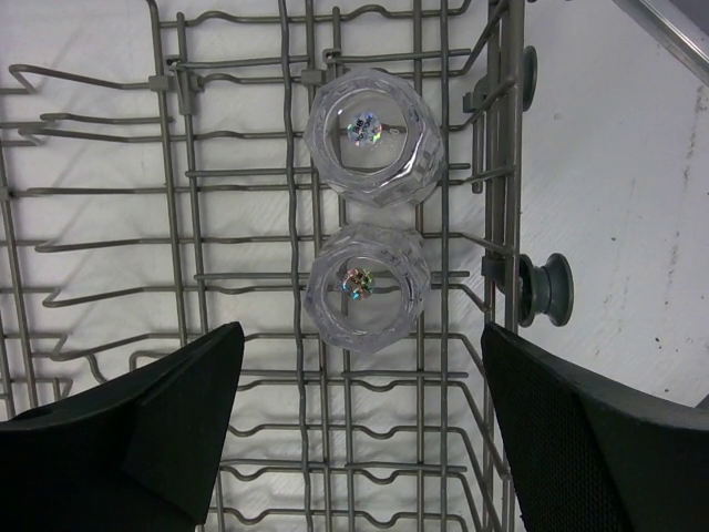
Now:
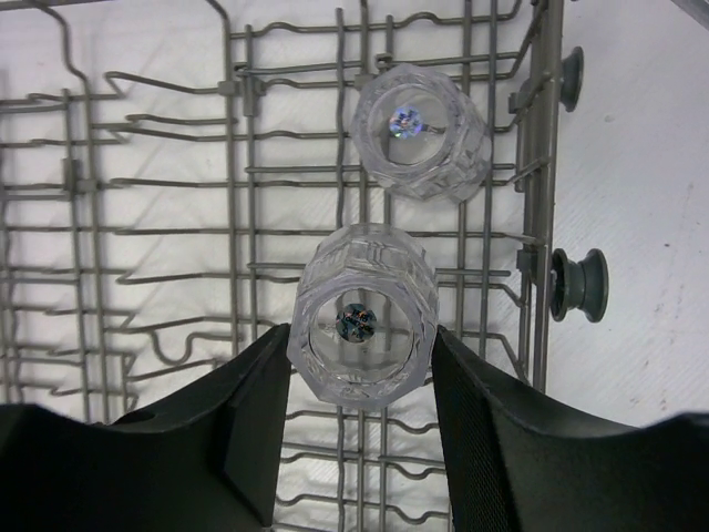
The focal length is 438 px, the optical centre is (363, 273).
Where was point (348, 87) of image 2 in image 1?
[294, 83]
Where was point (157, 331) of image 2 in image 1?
[96, 353]
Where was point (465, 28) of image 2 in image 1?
[415, 22]
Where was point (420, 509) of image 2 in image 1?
[388, 511]
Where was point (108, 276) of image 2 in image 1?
[31, 295]
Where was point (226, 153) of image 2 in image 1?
[163, 155]
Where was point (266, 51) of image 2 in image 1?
[201, 43]
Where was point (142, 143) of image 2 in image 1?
[62, 145]
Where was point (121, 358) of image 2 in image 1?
[54, 384]
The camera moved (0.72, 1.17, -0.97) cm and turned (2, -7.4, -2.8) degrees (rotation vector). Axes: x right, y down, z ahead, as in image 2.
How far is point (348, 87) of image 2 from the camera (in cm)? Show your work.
Same point in image 1: (294, 83)
Lens distortion: small
Without the rotation = (294, 83) rotated by (-2, 7.4, 2.8) degrees = (360, 101)
Shift in y = 101 - 87 = 14 px
Pixels from centre = 101 - 273 = -172 px
Depth = (focal length · move down - pixels from centre · move ahead) / shift = (438 · 1.17 - (-172) · (-0.97)) / 14 = (512.46 - 166.84) / 14 = 345.62 / 14 = 24.7 cm
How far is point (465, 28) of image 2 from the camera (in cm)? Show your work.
Same point in image 1: (415, 22)
Lens distortion: small
Without the rotation = (415, 22) rotated by (-2, 7.4, 2.8) degrees = (484, 40)
Shift in x = 484 - 465 = 19 px
Pixels from centre = 484 - 363 = 121 px
Depth = (focal length · move right - pixels from centre · move ahead) / shift = (438 · 0.72 - 121 · (-0.97)) / 19 = (315.36 - (-117.37)) / 19 = 432.73 / 19 = 22.8 cm
